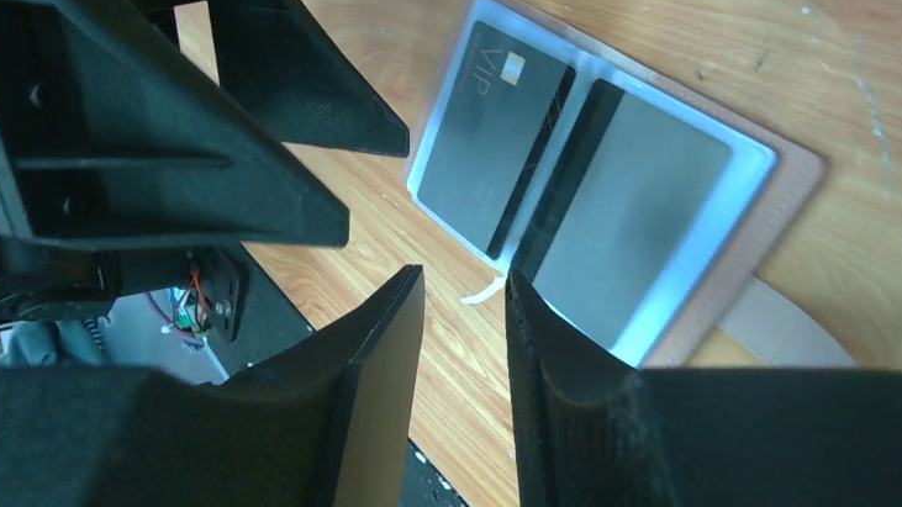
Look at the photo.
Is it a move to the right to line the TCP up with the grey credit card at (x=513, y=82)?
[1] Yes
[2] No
[1] Yes
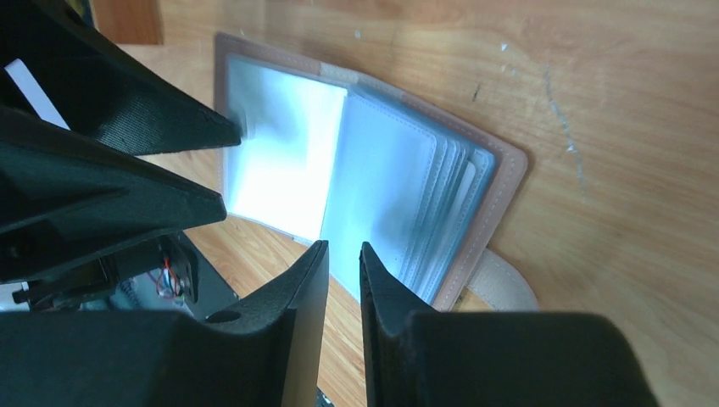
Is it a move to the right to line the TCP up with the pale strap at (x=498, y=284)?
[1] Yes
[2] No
[1] Yes
